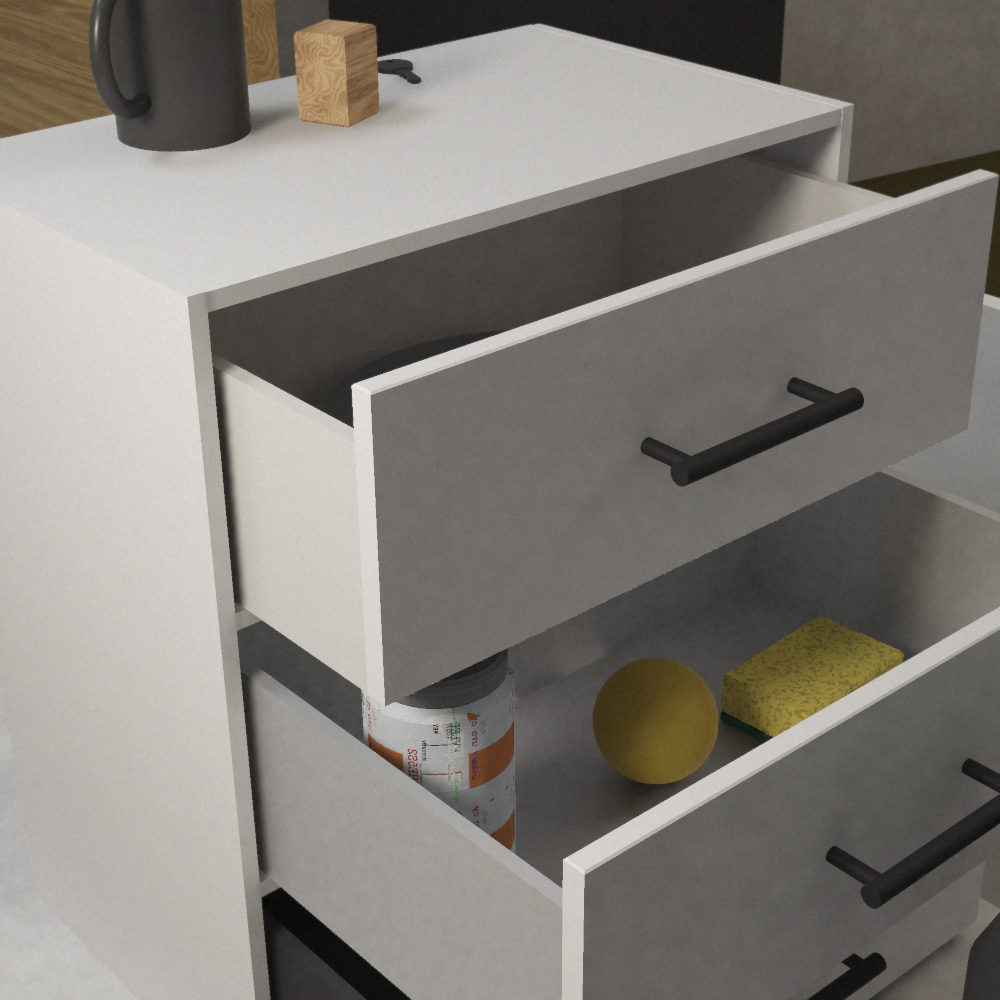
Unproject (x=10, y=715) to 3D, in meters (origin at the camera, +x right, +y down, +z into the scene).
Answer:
(-0.292, 0.129, 1.077)

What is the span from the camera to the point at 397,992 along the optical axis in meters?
1.049

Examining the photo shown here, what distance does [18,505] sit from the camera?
3.156ft

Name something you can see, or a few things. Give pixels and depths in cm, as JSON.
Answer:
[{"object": "block", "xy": [337, 72], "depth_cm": 95.1}, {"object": "key", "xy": [399, 69], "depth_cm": 106.0}]

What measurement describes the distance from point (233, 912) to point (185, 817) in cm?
5.4

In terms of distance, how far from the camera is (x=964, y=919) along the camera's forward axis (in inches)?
42.88

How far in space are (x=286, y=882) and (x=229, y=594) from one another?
0.163 metres

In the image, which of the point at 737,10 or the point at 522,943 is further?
the point at 737,10

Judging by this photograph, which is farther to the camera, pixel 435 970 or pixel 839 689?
pixel 839 689

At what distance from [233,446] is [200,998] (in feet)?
1.172

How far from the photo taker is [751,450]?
0.803 m

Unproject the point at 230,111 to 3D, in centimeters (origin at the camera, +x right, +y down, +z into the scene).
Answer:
(-13.9, -20.1, 93.4)

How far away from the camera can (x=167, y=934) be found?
993 mm

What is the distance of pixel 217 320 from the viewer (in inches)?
37.56

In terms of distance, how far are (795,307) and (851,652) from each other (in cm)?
25.4

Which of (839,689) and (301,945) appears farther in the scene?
(839,689)

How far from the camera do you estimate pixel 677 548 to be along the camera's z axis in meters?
0.852

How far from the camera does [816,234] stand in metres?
0.841
